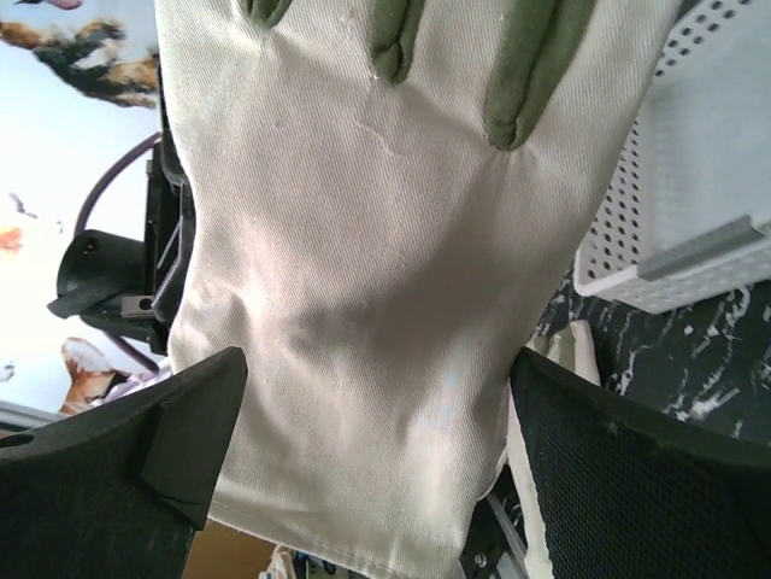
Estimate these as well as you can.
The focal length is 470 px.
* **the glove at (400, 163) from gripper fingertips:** 2.4 inches
